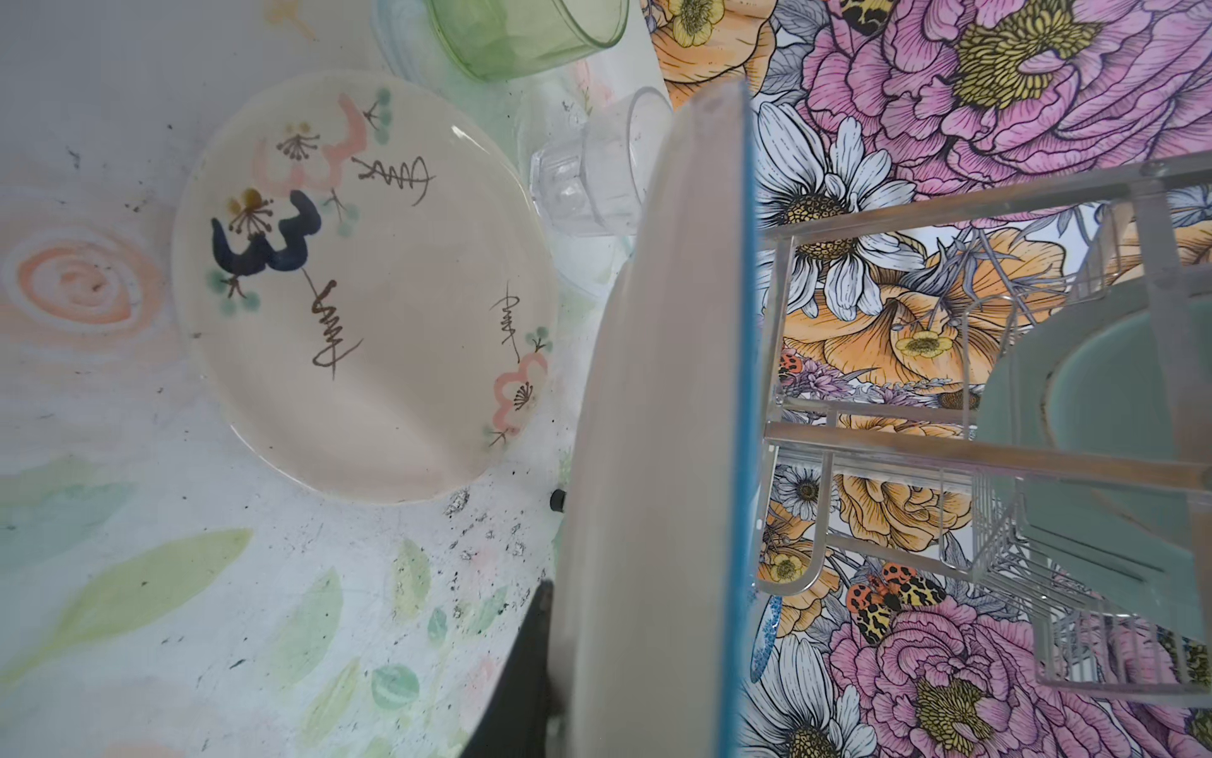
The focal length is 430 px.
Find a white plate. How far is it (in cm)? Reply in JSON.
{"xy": [372, 348], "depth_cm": 21.9}
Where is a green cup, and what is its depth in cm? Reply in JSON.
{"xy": [502, 38], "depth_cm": 22.4}
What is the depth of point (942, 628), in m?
0.717
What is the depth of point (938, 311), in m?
0.589
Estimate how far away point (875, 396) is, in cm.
76.6
